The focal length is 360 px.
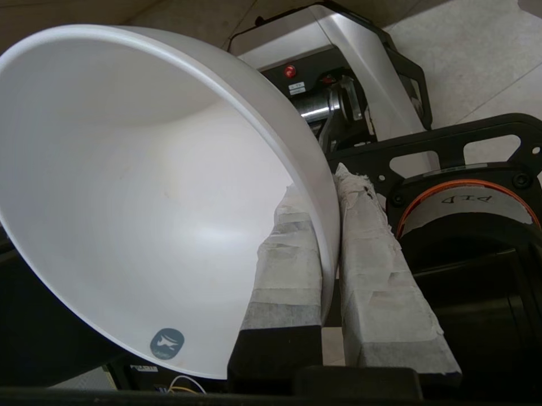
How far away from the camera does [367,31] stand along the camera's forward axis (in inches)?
31.06

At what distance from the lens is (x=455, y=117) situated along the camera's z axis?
101.8cm

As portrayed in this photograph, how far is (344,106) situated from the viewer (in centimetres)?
91.7

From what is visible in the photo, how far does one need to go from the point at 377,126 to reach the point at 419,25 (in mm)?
316

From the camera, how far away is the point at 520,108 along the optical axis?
3.124ft

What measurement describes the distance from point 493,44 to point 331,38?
1.492ft

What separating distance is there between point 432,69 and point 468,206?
36.30 inches

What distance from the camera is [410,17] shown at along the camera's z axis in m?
0.933

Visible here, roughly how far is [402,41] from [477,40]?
0.191 metres

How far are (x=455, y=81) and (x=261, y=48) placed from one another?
55.1 cm

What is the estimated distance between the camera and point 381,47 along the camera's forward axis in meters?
0.801

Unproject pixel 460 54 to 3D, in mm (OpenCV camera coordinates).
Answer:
(511, -400, 936)

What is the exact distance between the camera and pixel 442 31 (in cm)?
92.2

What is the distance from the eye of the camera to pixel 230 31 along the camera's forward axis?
1.104 m

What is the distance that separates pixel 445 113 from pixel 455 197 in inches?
36.89

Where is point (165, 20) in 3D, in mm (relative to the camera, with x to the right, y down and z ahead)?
(-332, -577, 1166)

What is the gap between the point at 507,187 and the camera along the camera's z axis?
9.46 inches

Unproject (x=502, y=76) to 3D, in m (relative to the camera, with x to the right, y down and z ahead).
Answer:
(0.625, -0.343, 0.929)
